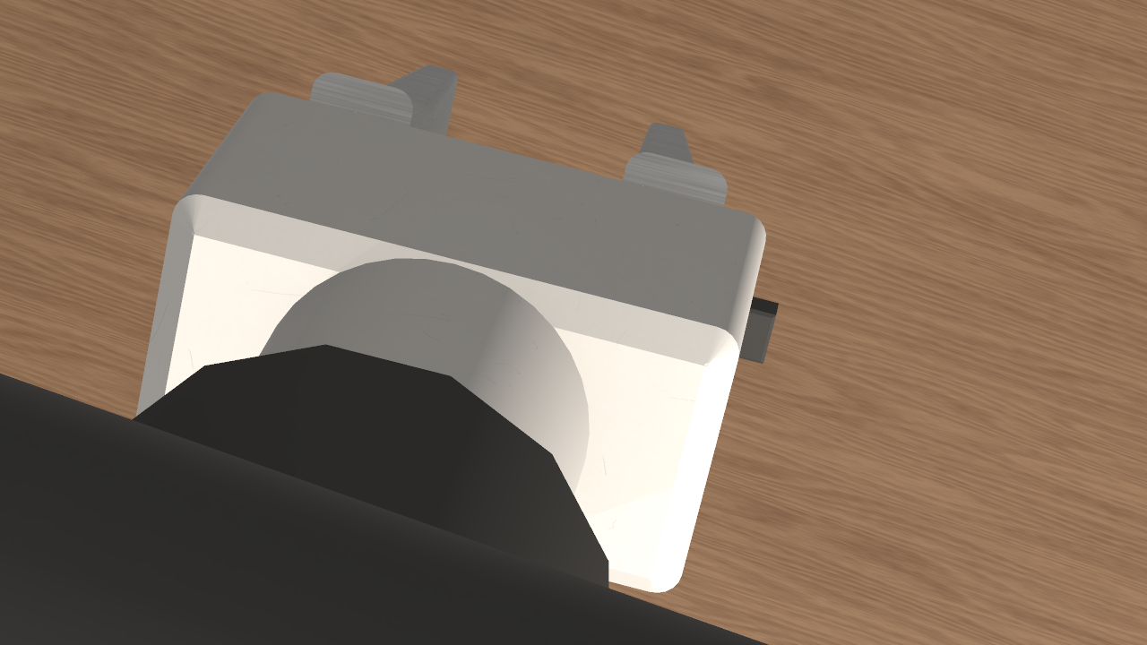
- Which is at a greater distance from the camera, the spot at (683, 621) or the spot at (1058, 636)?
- The spot at (1058, 636).
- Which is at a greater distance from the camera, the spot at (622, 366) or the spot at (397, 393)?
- The spot at (622, 366).
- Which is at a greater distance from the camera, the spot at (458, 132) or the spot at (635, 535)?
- The spot at (458, 132).
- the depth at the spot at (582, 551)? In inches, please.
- Around 15 inches.
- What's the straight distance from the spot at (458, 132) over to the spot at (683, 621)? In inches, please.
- Around 48 inches.
